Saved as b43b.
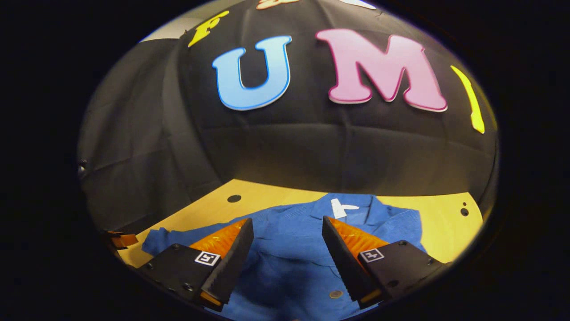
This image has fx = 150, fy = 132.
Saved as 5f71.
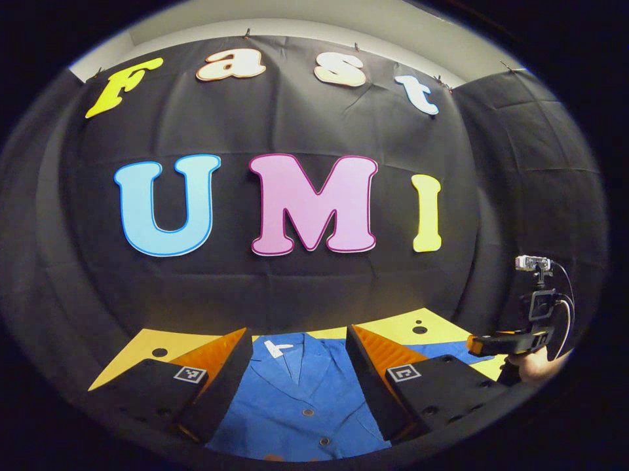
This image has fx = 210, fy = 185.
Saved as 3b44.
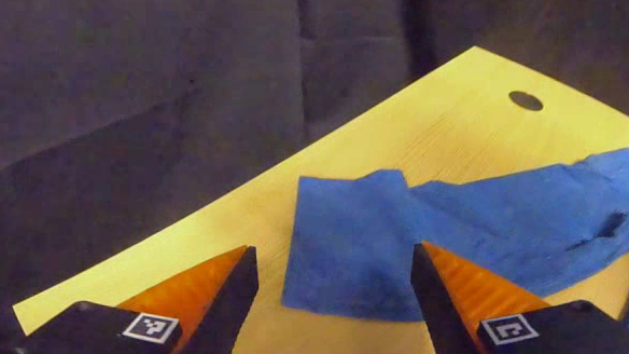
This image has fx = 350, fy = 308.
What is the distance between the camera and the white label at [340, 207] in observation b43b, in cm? 37.7
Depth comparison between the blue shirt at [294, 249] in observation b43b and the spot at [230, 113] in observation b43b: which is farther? spot at [230, 113] in observation b43b
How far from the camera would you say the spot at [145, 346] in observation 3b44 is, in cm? 7.2
